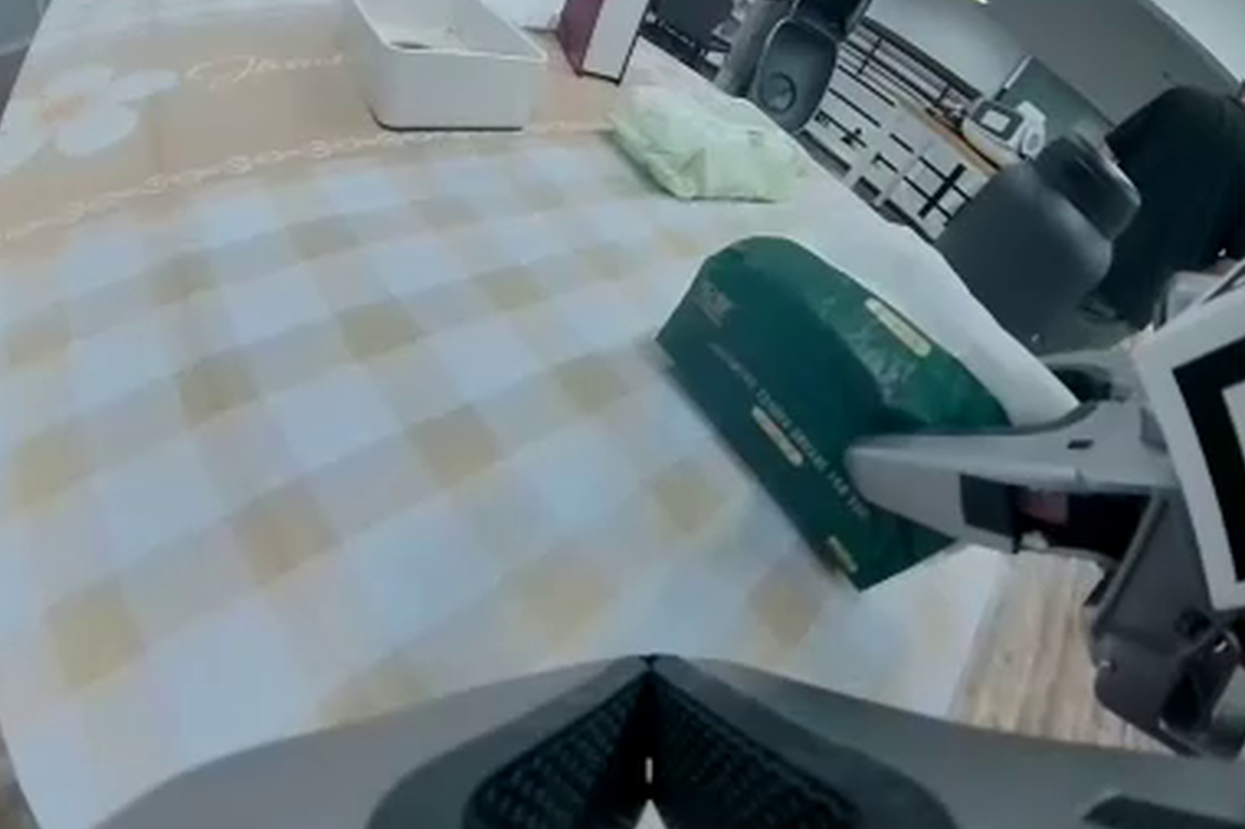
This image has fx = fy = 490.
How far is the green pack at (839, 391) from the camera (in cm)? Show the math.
True span ≈ 9.6 cm
Opposite edges: (755, 476), (910, 321)
Apparent span = sqrt((910 - 755)^2 + (476 - 321)^2) = 219 px
Distance from the camera = focal length * true span / apparent span = 490 * 9.6 / 219 = 21.5 cm
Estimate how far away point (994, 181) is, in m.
0.36
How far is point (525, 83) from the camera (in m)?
0.32
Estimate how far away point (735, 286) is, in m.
0.21
